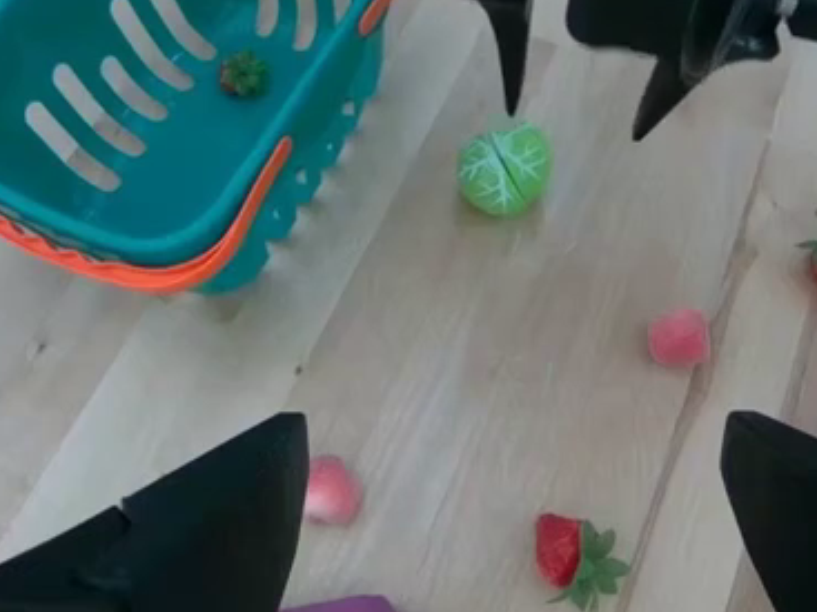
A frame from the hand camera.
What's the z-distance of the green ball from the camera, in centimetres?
It's roughly 37.6cm from the lens.
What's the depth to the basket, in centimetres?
Around 41.7cm.
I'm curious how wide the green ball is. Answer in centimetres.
I'd put it at 4.8cm.
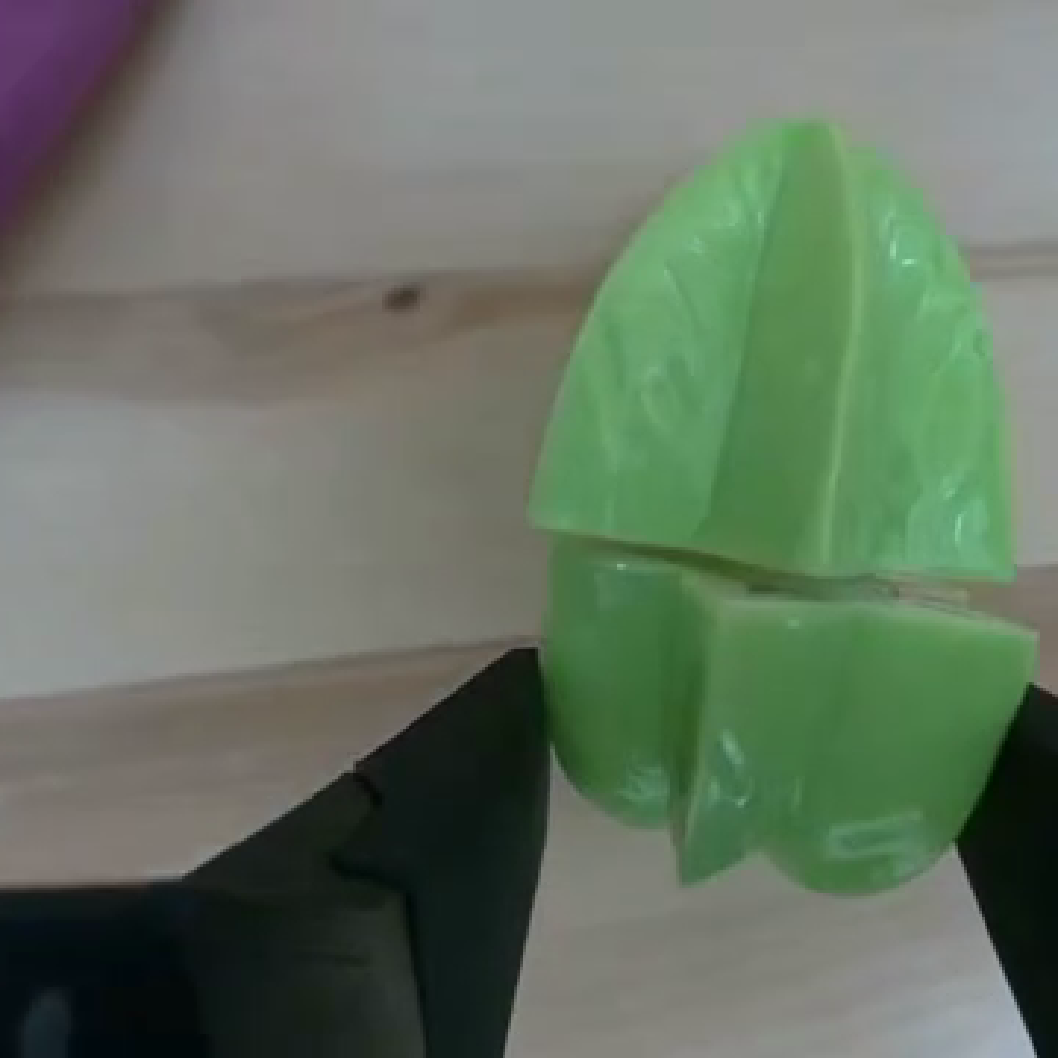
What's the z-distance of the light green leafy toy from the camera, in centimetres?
It's roughly 8.5cm from the lens.
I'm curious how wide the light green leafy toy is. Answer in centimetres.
I'd put it at 4.4cm.
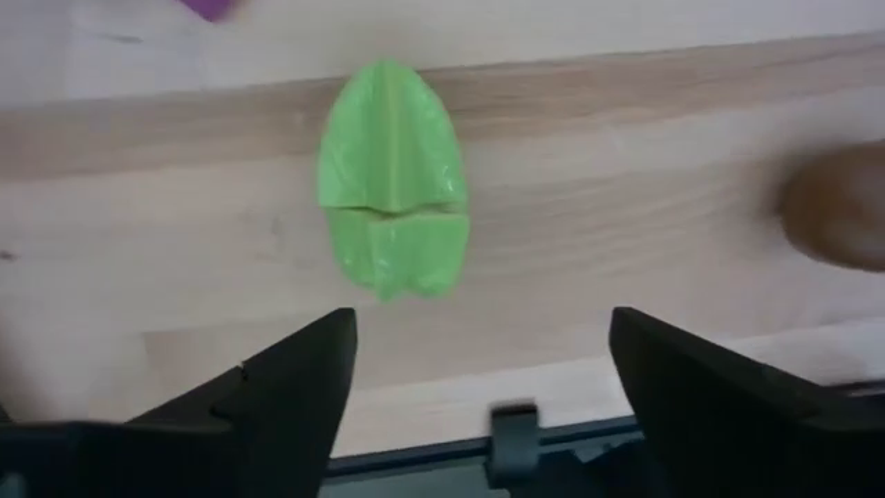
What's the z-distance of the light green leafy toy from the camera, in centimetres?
It's roughly 13.3cm from the lens.
